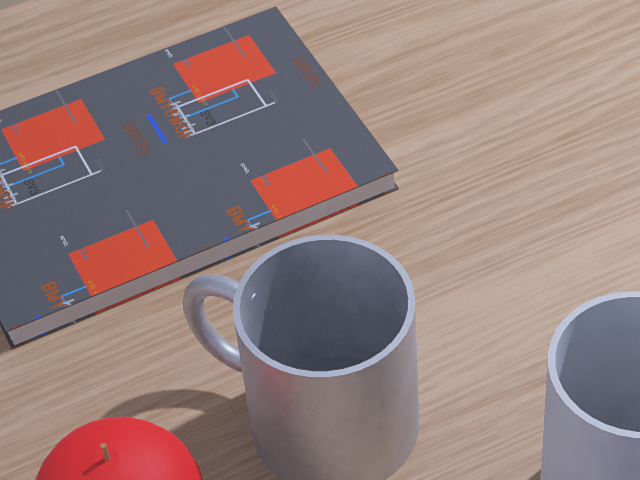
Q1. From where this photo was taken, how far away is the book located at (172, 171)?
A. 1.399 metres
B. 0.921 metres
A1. B.

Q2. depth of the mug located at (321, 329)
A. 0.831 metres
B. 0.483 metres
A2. A.

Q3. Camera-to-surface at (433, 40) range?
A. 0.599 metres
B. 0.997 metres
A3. B.

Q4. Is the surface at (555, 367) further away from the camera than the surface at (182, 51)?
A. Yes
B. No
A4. B.

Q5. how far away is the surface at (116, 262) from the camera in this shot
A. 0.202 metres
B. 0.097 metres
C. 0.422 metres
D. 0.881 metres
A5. D.

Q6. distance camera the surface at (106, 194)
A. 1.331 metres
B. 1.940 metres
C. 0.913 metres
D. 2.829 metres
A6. C.

